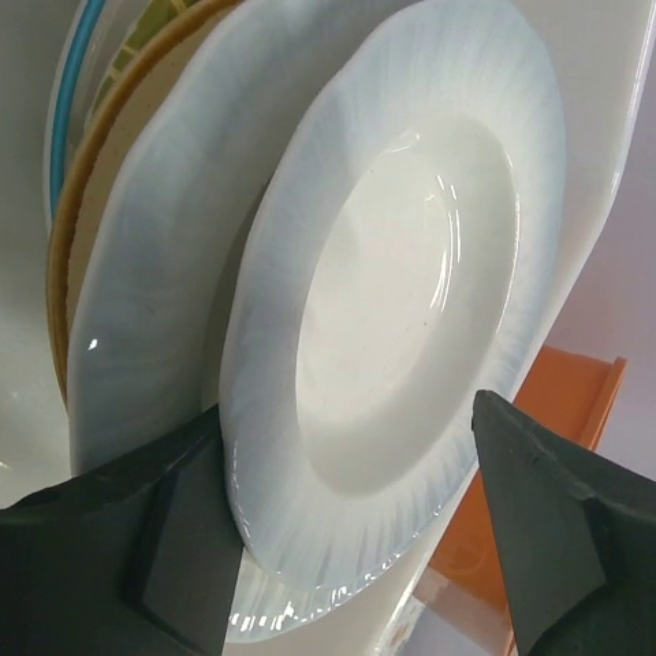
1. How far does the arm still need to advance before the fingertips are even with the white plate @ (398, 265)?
6.6 centimeters
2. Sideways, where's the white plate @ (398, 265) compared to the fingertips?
Right by 1.0 centimeters
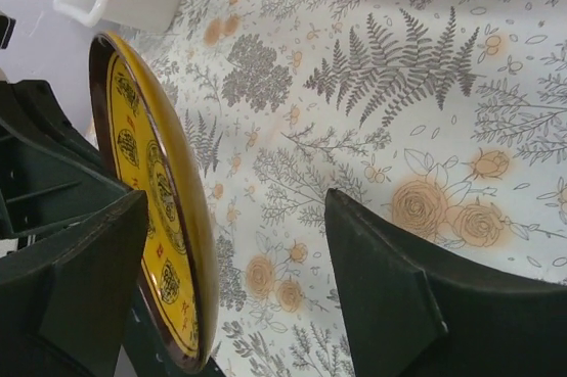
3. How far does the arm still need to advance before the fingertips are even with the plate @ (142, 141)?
5.3 centimeters
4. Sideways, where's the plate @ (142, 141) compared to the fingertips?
Left by 4.9 centimeters
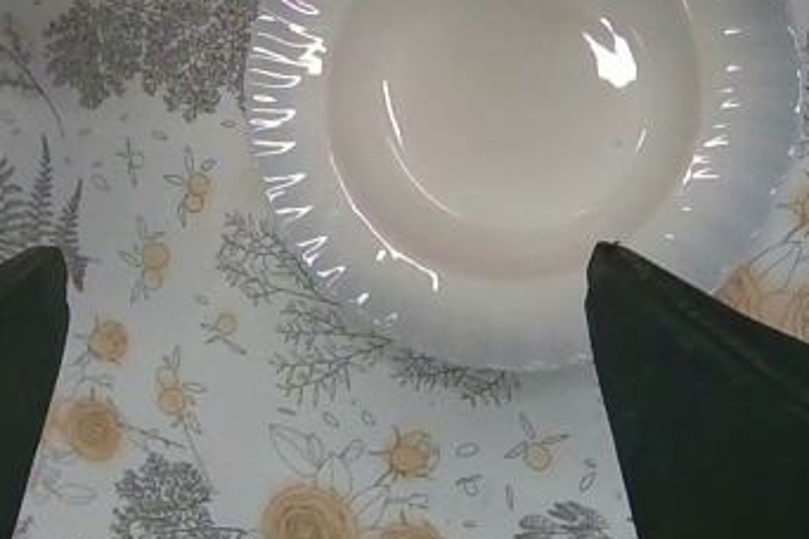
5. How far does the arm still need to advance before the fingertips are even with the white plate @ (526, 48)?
15.7 centimeters
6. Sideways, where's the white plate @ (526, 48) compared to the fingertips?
Right by 6.8 centimeters
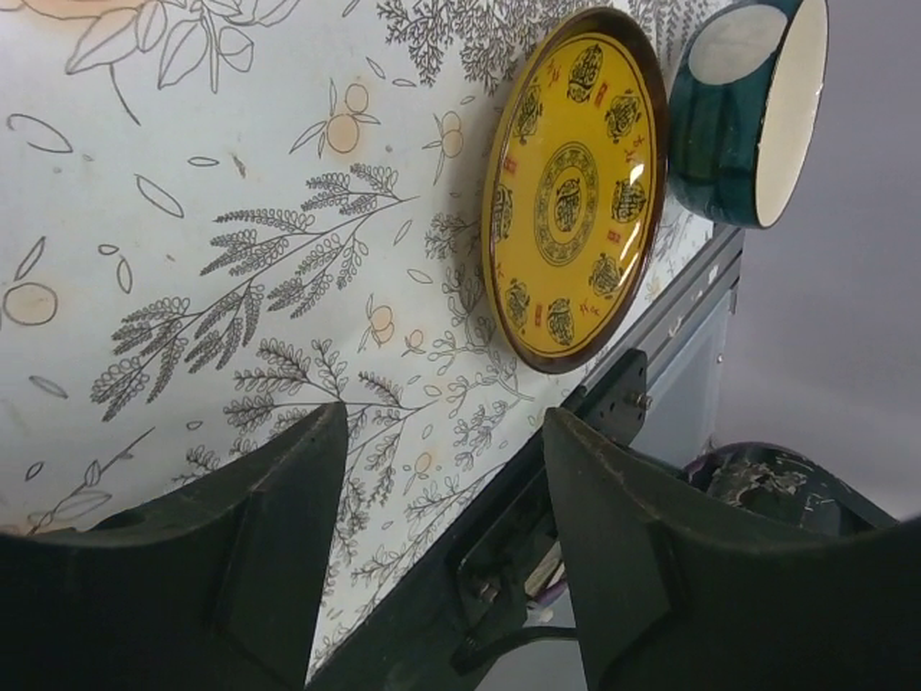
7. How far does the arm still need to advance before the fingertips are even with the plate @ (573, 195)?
13.8 centimeters
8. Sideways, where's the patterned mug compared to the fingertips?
Right by 13.4 centimeters
